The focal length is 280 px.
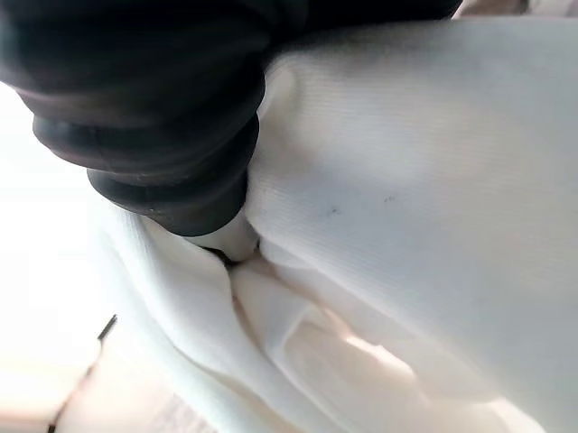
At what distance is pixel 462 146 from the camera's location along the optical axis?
0.202 ft

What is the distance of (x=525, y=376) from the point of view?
6.2cm

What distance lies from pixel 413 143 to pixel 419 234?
0.068 feet

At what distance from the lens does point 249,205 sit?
0.07 m

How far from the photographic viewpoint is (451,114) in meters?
0.06

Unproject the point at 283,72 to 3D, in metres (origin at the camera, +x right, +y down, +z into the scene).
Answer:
(0.001, -0.033, 0.060)

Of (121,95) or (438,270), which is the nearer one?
(121,95)

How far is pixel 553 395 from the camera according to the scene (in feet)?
0.20

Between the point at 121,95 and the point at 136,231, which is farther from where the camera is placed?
the point at 136,231

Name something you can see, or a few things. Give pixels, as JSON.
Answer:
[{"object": "white cloth", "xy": [406, 225]}]

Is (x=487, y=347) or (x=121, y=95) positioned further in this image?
(x=487, y=347)

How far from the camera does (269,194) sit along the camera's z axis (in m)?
0.07

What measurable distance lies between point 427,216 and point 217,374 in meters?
0.07

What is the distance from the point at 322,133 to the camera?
0.06 meters

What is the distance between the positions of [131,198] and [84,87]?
0.086 feet

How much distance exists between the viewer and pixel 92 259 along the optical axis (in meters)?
0.08

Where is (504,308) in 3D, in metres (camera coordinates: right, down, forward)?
(0.051, 0.018, 0.063)

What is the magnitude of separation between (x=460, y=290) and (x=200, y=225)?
0.06 metres
